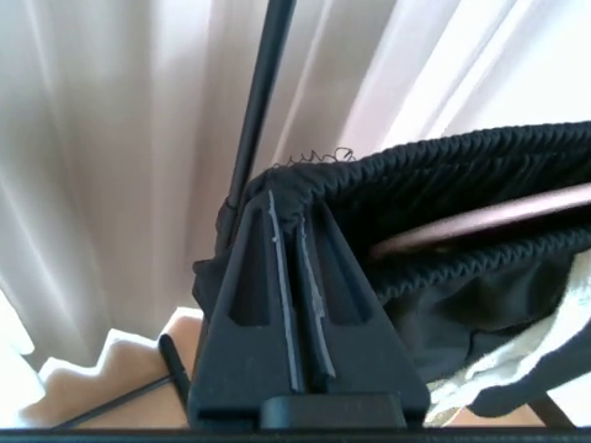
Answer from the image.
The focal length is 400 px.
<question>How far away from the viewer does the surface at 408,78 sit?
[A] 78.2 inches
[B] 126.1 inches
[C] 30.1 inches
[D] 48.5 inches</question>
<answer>C</answer>
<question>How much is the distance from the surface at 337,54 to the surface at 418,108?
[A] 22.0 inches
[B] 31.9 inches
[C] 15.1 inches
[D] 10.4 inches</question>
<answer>D</answer>
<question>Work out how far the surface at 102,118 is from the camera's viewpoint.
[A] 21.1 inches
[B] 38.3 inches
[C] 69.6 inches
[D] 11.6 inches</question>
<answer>A</answer>
